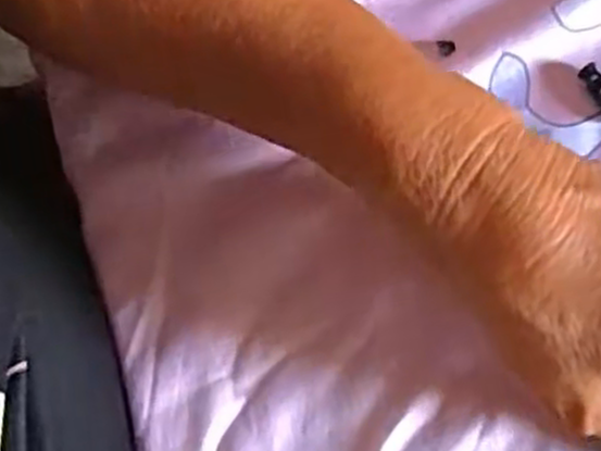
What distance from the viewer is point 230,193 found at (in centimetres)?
33.2

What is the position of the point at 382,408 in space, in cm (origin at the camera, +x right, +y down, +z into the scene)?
(2.9, 6.4, 30.3)

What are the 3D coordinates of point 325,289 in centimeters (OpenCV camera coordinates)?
(1.0, 2.3, 31.7)

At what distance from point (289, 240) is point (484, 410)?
9.3 cm

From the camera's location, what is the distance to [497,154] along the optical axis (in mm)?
233

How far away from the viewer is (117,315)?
330mm

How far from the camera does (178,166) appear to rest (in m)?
0.337

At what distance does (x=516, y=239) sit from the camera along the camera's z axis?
22.4 centimetres

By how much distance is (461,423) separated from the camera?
296 millimetres

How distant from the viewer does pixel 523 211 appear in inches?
8.90

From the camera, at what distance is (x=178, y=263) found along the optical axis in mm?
330

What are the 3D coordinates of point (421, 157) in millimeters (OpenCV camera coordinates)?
(33, -19, 235)

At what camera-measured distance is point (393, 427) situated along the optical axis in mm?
301

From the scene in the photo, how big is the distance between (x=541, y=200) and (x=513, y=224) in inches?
0.41

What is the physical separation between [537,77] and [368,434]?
5.80 inches

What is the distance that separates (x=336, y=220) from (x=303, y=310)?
0.035 meters

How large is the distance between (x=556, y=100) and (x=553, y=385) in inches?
5.09
